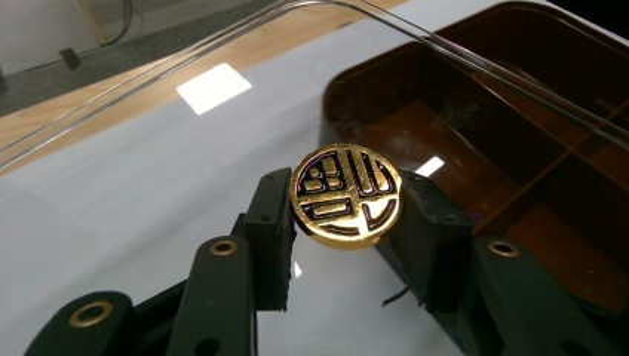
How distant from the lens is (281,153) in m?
0.259

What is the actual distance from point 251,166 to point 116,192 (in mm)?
98

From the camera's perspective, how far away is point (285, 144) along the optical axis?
26.4cm

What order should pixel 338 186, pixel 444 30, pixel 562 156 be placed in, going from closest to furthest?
1. pixel 338 186
2. pixel 562 156
3. pixel 444 30

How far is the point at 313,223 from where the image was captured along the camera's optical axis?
0.087 m

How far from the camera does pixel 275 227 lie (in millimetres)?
74

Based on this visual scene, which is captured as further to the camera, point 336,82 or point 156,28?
point 156,28

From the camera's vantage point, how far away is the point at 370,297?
7.93 inches

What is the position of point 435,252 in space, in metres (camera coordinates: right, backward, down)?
(0.028, -0.074, 0.017)

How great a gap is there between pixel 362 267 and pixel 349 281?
0.042 feet

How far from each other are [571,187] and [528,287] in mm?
211

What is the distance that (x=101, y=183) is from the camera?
0.234 m

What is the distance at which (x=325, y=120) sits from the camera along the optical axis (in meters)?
0.206

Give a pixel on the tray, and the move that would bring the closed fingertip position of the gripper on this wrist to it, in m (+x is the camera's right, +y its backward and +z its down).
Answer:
(475, 171), offset (0.119, -0.143, -0.012)

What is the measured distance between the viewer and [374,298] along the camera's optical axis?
0.660ft

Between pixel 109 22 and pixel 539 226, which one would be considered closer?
pixel 539 226

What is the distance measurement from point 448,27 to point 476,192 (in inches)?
5.52

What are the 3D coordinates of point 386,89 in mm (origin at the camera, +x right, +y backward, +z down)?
(59, -260, -71)
